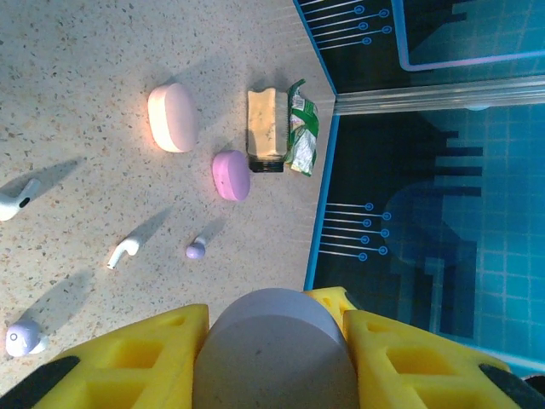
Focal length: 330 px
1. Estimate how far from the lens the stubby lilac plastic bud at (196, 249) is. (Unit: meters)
0.337
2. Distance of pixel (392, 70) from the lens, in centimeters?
69.2
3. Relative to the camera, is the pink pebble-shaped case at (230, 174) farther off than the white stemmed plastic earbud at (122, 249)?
Yep.
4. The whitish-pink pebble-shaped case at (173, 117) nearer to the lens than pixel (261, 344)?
Nope.
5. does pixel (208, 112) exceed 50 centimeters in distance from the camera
Nope.
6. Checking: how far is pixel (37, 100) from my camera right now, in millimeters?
209
